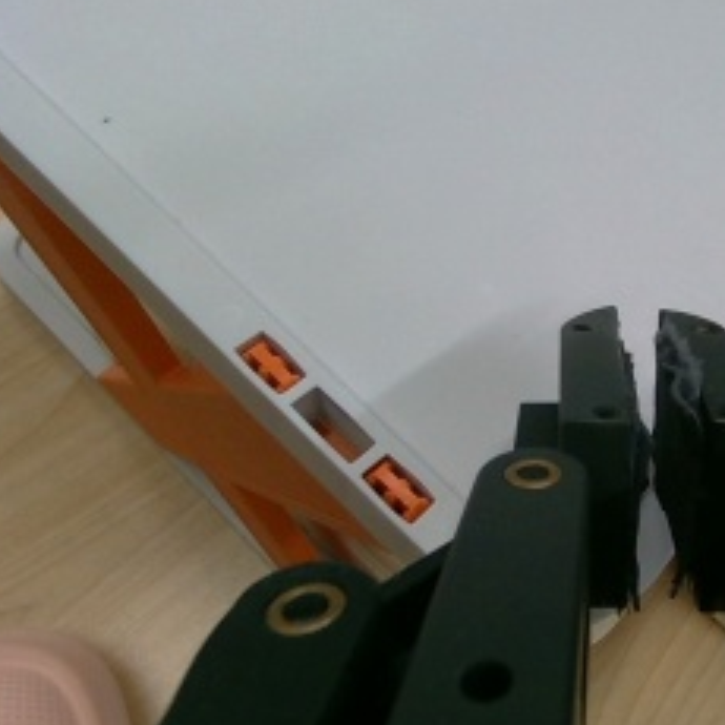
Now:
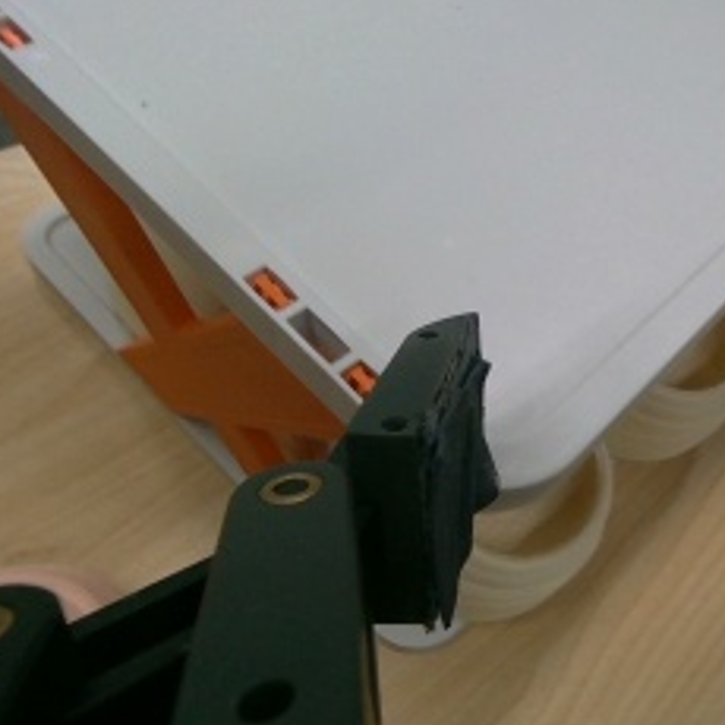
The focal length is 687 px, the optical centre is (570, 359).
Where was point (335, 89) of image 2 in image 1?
[342, 95]
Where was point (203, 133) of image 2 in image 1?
[180, 157]
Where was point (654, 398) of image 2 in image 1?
hidden
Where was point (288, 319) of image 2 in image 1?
[293, 403]
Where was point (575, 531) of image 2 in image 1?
hidden
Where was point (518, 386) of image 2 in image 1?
hidden
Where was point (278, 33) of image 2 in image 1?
[271, 25]
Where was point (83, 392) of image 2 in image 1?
[59, 424]
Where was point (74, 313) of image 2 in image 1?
[47, 334]
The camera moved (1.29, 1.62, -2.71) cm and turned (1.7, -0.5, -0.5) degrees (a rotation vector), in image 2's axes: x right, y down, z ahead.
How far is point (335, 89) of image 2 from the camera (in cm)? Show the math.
Same point in image 1: (342, 95)
Lens distortion: small
With the camera's turn undone = (342, 95) rotated by (-1.7, 0.5, 0.5) degrees = (353, 117)
Disparity in y = 117 - 89 = 28 px
Pixels from centre = 117 - 359 = -242 px
Depth = (focal length · move down - pixels from centre · move ahead) / disparity = (687 · 1.62 - (-242) · (-2.71)) / 28 = (1112.94 - 655.82) / 28 = 457.12 / 28 = 16.3 cm
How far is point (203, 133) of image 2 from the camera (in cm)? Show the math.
Same point in image 1: (180, 157)
Lens distortion: small
With the camera's turn undone = (180, 157) rotated by (-1.7, 0.5, 0.5) degrees = (193, 177)
Disparity in y = 177 - 133 = 44 px
Pixels from centre = 177 - 359 = -182 px
Depth = (focal length · move down - pixels from centre · move ahead) / disparity = (687 · 1.62 - (-182) · (-2.71)) / 44 = (1112.94 - 493.22) / 44 = 619.72 / 44 = 14.1 cm
